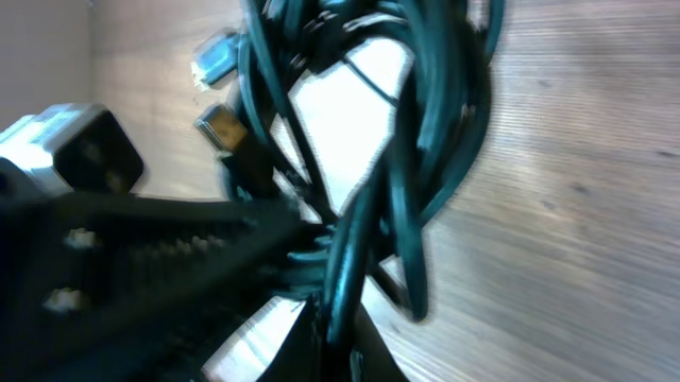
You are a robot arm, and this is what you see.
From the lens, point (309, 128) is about 0.341 m away.
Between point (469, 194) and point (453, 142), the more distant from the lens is point (469, 194).
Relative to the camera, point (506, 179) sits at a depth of 0.237 m.
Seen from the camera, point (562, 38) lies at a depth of 0.210 m.
